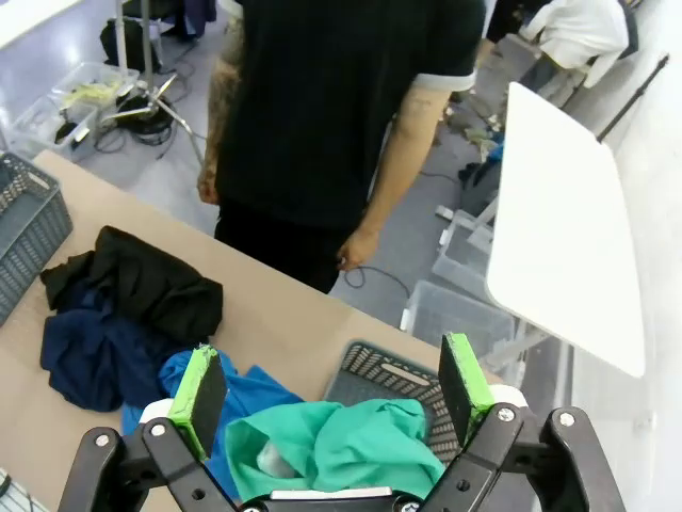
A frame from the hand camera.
The segment joining the surface at [158, 355] and the surface at [626, 21] has a length of 299 cm.
In this image, the depth of the surface at [158, 355] is roughly 51 cm.
Depth comparison of the surface at [178, 239] and the surface at [518, 224]: the farther is the surface at [518, 224].
The surface at [321, 77] sits 57 cm from the camera.
